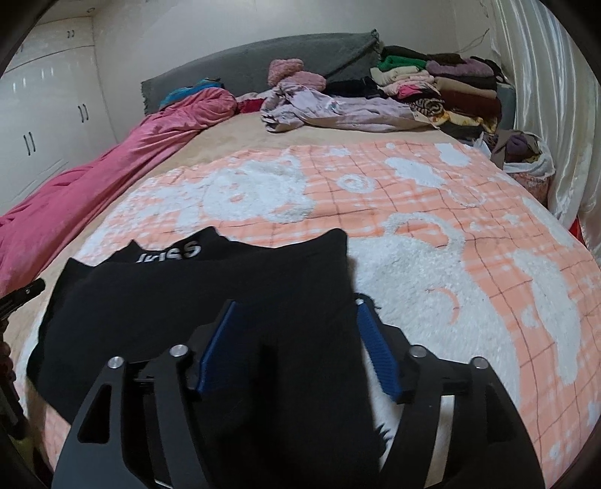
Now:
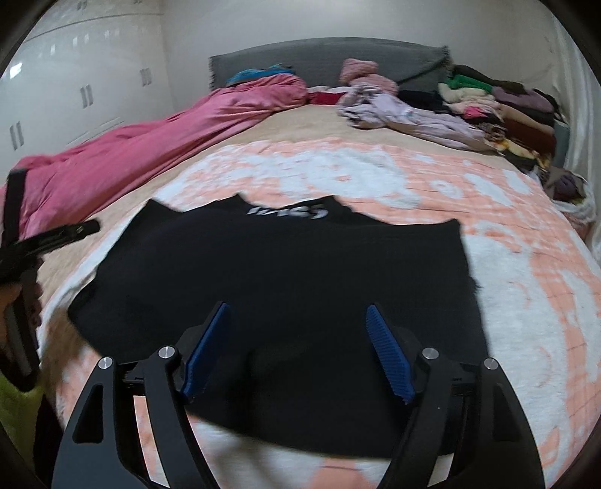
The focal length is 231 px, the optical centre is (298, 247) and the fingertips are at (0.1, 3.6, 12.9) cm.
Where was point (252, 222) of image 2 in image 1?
[138, 271]
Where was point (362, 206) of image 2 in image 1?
[246, 229]
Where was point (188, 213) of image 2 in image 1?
[95, 268]
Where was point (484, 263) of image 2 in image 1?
[389, 272]
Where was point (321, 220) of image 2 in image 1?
[194, 259]
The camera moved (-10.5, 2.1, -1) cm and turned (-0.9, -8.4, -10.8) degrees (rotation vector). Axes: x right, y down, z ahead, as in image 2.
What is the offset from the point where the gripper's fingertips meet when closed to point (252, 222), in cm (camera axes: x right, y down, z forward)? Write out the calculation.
Match in image 1: (138, 271)
Lens distortion: too large to triangulate
Depth by eye ≈ 25.6 cm
Right of the camera = (x - centre x) × depth / focal length = (252 - 298) × 25.6 / 231 = -5.1 cm
Down from the camera = (y - centre y) × depth / focal length = (222 - 247) × 25.6 / 231 = -2.8 cm
From the fingertips = (right, down, depth) - fingertips = (-5.1, -2.8, 25.6) - (0.1, 3.6, 12.9) = (-5.2, -6.4, 12.7) cm
Between the fingers? no
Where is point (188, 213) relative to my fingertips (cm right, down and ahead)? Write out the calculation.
Match in image 1: (95, 268)
Lens distortion: too large to triangulate
Depth by eye ≈ 28.1 cm
Right of the camera ≈ -14.8 cm
Down from the camera ≈ -4.5 cm
From the fingertips = (right, down, depth) - fingertips = (-14.8, -4.5, 28.1) - (0.1, 3.6, 12.9) = (-14.9, -8.1, 15.2) cm
Between the fingers? no
